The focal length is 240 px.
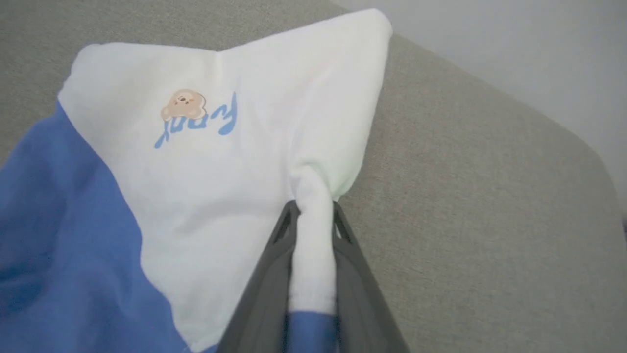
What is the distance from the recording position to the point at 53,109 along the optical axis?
143 millimetres

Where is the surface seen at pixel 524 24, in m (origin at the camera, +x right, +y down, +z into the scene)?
(0.318, -0.227, 0.344)

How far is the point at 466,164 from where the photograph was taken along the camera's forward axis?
22.5 cm

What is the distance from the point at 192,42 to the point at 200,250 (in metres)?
0.16

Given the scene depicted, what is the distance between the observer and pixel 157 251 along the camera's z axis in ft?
0.40

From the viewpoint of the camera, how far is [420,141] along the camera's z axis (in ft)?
0.72

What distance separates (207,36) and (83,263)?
0.589 ft

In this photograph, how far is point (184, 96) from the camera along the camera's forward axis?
0.15m

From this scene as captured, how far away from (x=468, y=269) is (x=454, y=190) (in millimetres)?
64

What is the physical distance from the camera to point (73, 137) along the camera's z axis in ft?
0.44

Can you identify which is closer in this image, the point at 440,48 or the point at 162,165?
the point at 162,165

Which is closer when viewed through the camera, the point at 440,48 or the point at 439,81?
the point at 439,81

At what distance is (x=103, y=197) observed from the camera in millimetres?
133

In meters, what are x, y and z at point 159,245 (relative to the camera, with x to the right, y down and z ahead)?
(-0.078, 0.036, 0.121)

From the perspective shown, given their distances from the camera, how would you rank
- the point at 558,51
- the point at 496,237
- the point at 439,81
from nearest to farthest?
the point at 496,237 < the point at 439,81 < the point at 558,51

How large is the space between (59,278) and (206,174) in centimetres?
9.2

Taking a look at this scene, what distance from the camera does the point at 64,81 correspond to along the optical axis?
0.492ft

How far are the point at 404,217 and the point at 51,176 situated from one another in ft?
0.74

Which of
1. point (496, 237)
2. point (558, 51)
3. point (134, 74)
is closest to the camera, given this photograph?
point (134, 74)

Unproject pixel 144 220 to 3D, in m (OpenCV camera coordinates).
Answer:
(-0.090, 0.024, 0.128)

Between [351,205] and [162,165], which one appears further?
[351,205]

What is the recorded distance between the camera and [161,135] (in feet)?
0.46

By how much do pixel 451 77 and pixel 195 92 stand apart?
0.893 feet
